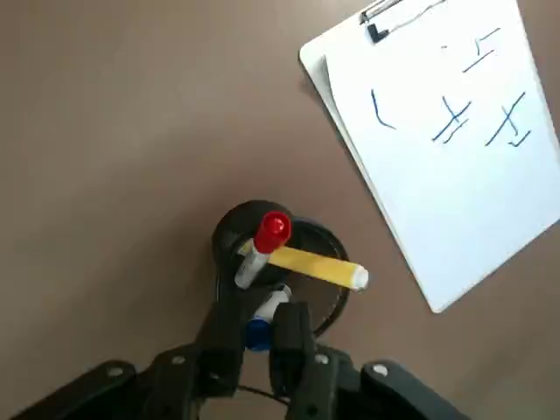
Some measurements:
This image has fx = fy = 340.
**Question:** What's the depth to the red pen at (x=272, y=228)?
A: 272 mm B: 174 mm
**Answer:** B

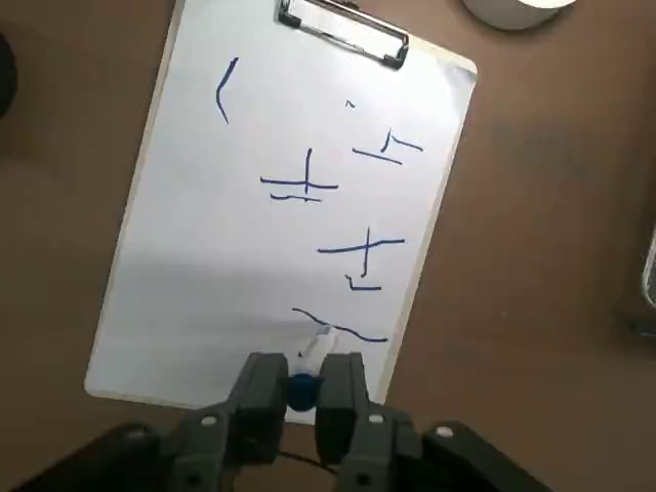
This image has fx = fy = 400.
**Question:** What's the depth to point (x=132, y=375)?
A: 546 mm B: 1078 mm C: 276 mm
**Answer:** C

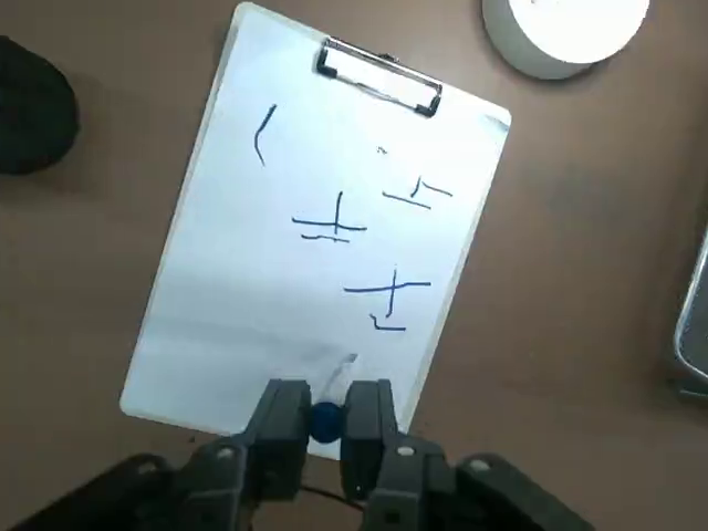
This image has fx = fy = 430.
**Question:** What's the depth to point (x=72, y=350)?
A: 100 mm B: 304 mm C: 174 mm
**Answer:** B

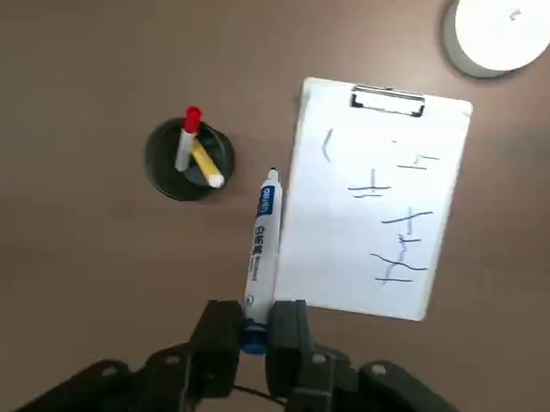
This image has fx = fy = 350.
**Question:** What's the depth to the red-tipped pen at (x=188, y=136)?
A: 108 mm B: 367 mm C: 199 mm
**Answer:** B

